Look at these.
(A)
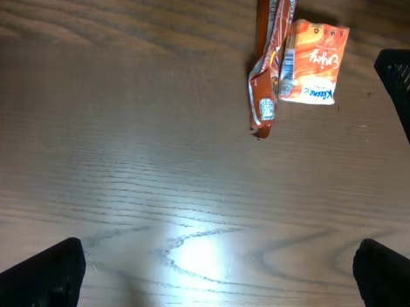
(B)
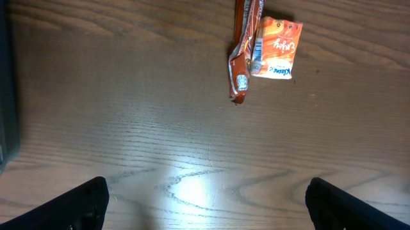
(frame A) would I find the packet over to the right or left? right
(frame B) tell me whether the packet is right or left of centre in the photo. right
